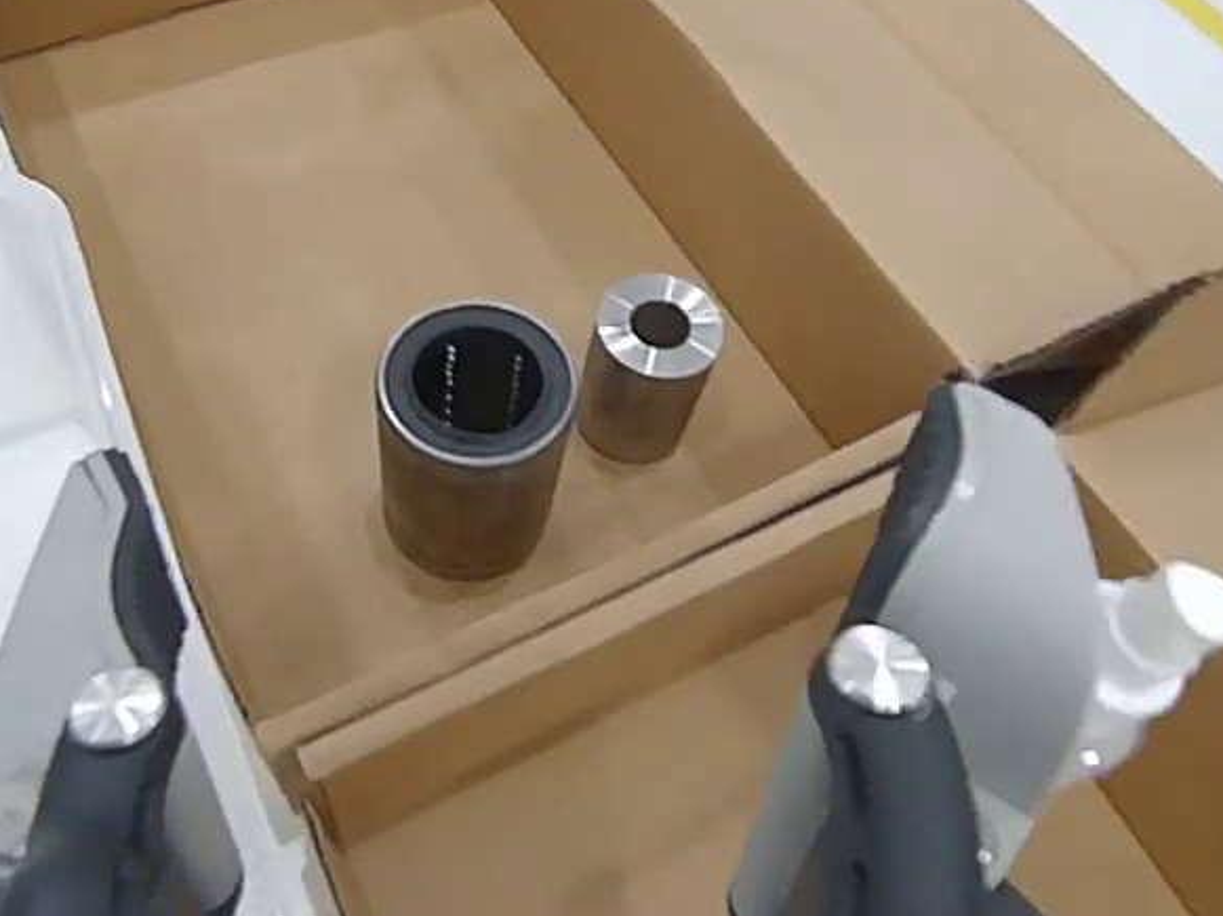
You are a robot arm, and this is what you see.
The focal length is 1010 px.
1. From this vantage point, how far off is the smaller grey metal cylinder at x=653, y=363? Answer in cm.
The camera is 29.1cm from the smaller grey metal cylinder at x=653, y=363.
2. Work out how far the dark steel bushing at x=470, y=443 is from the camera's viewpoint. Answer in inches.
It's roughly 9.8in from the lens.
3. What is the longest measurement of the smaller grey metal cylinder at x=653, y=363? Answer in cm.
Best guess, 6.1cm.
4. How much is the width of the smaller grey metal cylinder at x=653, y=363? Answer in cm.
roughly 3.6cm
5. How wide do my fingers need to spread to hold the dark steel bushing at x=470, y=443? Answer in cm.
4.7cm or so.
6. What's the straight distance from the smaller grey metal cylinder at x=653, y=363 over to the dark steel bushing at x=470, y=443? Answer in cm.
Roughly 6.9cm in a straight line.
